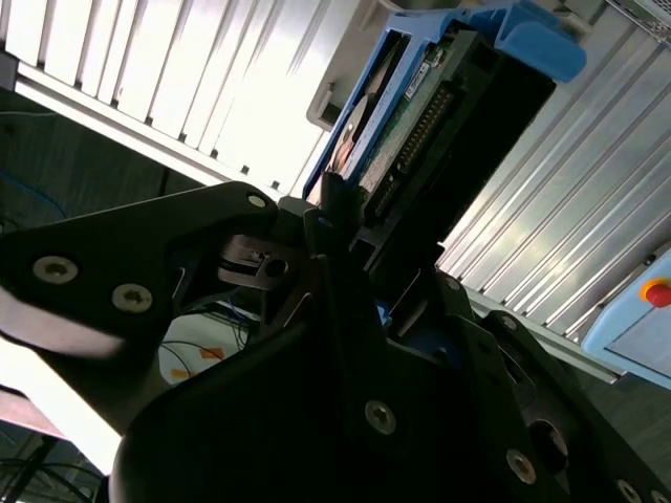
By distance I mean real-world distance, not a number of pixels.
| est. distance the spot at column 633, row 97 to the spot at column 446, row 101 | 46.0 cm. |
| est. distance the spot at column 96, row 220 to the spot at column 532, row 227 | 53.1 cm. |
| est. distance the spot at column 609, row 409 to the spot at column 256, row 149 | 204.5 cm. |
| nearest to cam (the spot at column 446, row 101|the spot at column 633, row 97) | The spot at column 446, row 101. |
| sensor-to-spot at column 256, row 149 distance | 48.0 cm. |
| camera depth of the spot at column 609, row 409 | 181.7 cm. |
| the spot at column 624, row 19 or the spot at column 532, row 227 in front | The spot at column 624, row 19. |
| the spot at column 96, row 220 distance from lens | 8.2 cm. |
